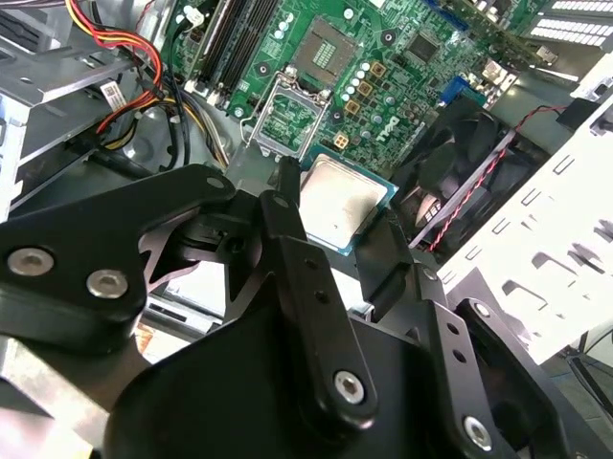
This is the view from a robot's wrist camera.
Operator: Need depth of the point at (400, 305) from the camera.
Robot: around 0.116 m
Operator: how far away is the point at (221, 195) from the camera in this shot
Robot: around 0.104 m
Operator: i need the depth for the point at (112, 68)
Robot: around 0.275 m
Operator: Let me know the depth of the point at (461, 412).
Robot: around 0.070 m
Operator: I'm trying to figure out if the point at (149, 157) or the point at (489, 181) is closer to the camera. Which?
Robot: the point at (489, 181)
